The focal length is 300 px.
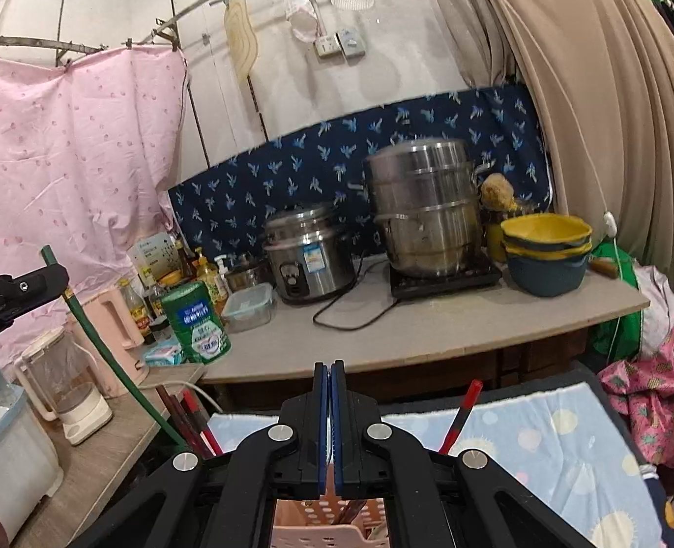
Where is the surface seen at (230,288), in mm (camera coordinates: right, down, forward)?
(-384, 49, 1059)

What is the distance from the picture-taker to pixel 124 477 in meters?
0.33

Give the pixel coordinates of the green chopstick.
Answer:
(109, 356)

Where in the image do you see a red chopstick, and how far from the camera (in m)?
[463, 411], 0.192 m

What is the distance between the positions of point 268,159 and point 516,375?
1.04 metres

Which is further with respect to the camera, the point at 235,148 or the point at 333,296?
the point at 235,148

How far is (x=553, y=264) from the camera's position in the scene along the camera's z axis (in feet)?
1.72

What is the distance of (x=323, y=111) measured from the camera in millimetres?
1046

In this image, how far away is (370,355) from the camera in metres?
0.56

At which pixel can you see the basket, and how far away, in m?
[328,542], 0.167 m

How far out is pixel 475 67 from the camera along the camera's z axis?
0.85 m

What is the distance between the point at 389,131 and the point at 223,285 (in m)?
0.79

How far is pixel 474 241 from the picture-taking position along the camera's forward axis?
0.71m

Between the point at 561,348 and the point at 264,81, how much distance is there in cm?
134.4

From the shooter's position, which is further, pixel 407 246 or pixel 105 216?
pixel 105 216

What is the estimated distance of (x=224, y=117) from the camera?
1.09 metres

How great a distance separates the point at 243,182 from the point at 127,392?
820 millimetres

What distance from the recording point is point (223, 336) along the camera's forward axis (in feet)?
2.37

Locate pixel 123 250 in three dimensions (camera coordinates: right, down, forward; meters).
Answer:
(-0.786, -0.102, 0.927)

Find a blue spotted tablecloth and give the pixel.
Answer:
(549, 448)
